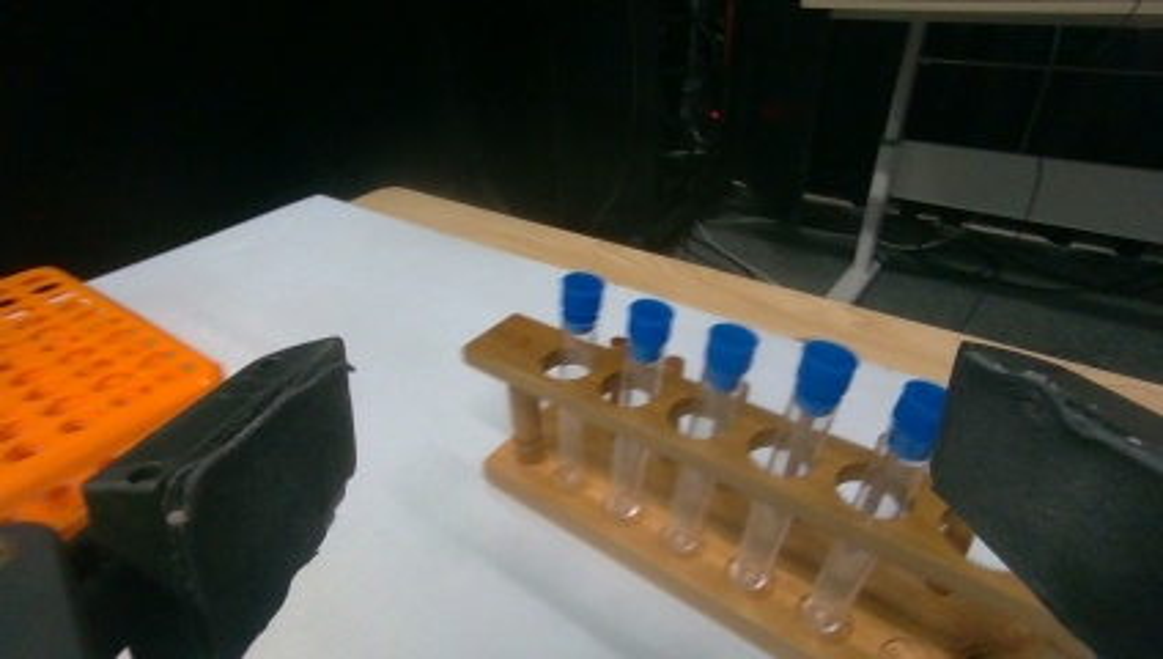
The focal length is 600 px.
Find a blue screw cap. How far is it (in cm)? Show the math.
Location: (917, 413)
Endpoints: (906, 459), (925, 382)
Apparent span = sqrt((925 - 906)^2 + (459 - 382)^2) = 79 px
True span: about 2.3 cm
Distance from the camera = focal length * true span / apparent span = 600 * 2.3 / 79 = 17.5 cm
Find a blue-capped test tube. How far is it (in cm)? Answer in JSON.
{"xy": [733, 341], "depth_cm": 19.2}
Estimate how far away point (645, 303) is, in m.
0.212
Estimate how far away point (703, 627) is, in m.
0.237
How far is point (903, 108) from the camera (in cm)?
142.1
